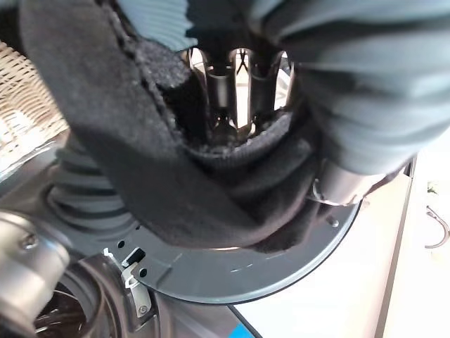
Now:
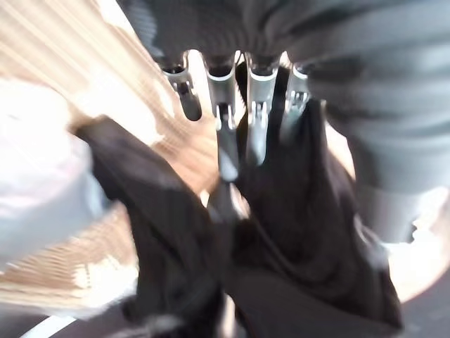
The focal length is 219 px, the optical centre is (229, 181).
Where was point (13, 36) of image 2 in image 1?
out of view
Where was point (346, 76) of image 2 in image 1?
on the gripper
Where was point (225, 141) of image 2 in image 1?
moved
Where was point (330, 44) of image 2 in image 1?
on the gripper
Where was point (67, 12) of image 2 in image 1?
out of view
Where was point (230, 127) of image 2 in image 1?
moved
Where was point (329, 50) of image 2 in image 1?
on the gripper
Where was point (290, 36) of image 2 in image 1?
on the gripper
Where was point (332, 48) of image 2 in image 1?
on the gripper
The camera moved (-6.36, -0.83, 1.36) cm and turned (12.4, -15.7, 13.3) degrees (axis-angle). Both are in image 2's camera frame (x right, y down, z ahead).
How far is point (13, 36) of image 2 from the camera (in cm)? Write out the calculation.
Match in image 1: out of view, so can't triangulate
Estimated depth ≈ 17.2 cm
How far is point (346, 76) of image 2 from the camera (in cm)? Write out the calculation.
Match in image 1: it moves with the camera, so can't triangulate
Estimated depth ≈ 4.7 cm
